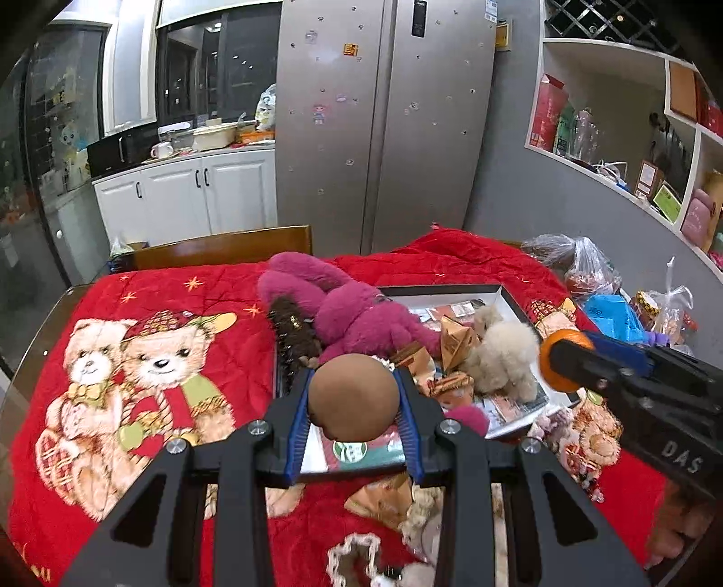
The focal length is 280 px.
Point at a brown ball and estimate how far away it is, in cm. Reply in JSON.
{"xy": [352, 390], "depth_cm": 9.3}
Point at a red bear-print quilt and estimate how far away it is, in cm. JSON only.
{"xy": [161, 355], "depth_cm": 27.4}
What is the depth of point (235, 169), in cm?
131.9
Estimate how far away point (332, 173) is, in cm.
106.5
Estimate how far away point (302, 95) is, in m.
0.826
